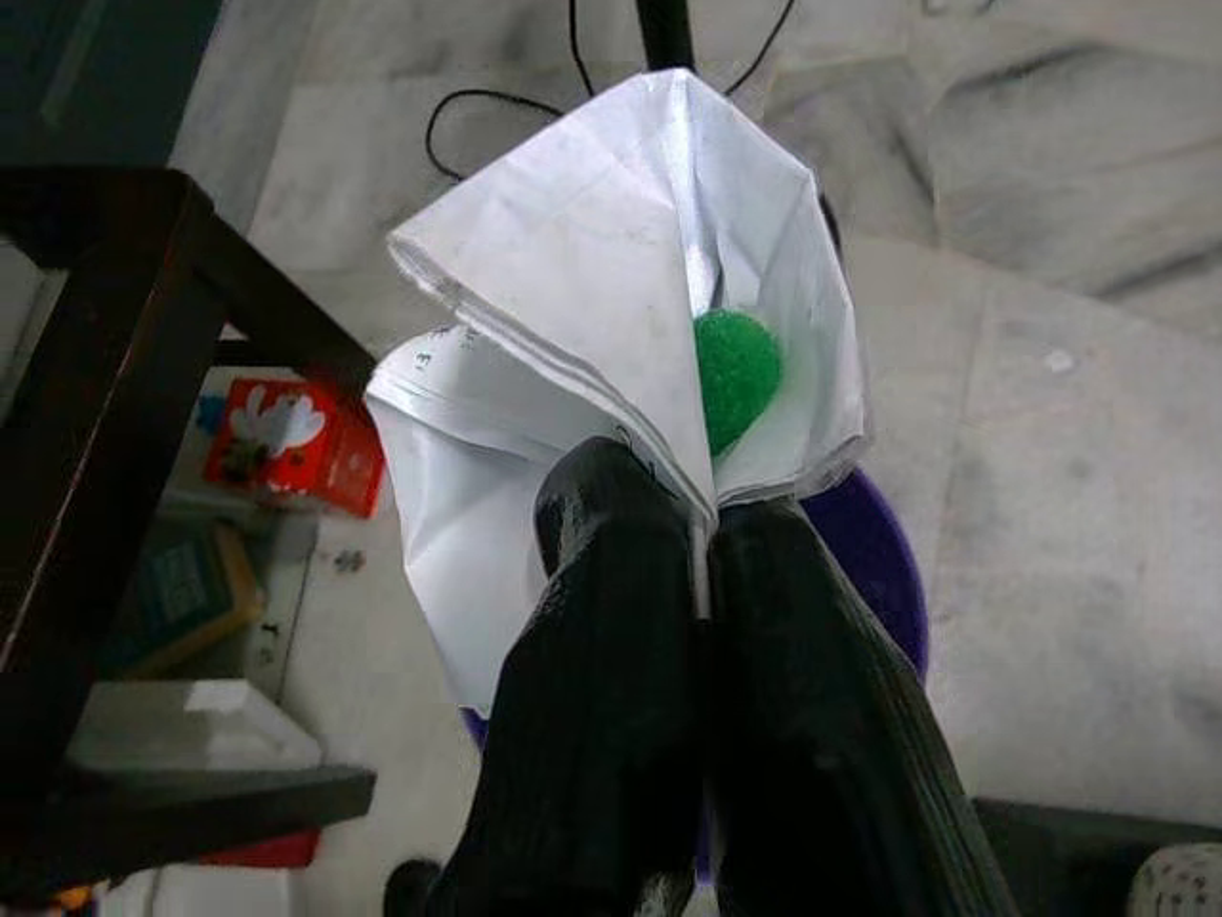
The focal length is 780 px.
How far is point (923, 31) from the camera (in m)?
0.870
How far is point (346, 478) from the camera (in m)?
0.772
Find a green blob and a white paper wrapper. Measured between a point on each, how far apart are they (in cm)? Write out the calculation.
Green blob: at (736, 348), depth ≈ 10.4 cm
White paper wrapper: at (652, 211), depth ≈ 10.6 cm
Difference across the image ≈ 2.2 cm
Depth difference = 10.6 - 10.4 = 0.2 cm
Distance = sqrt(difference across the image^2 + depth difference^2) = sqrt(2.2^2 + 0.2^2) = 2.2 cm
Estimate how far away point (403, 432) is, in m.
0.118
